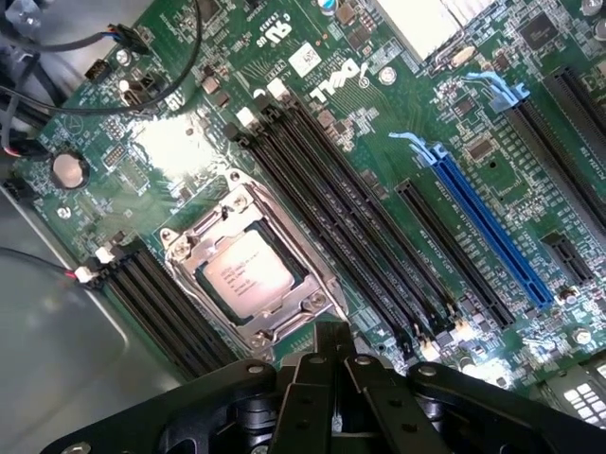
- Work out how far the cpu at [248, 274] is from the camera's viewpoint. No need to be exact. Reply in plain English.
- About 21 cm from the camera.
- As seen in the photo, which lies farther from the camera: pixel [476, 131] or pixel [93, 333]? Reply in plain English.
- That's pixel [93, 333].
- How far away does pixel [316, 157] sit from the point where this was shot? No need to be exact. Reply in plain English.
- Roughly 19 cm from the viewpoint.
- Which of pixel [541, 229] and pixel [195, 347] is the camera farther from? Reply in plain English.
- It's pixel [195, 347].
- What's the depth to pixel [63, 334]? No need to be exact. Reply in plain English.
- Somewhere near 20 cm.
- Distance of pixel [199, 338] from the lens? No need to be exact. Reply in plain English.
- I'd say 23 cm.
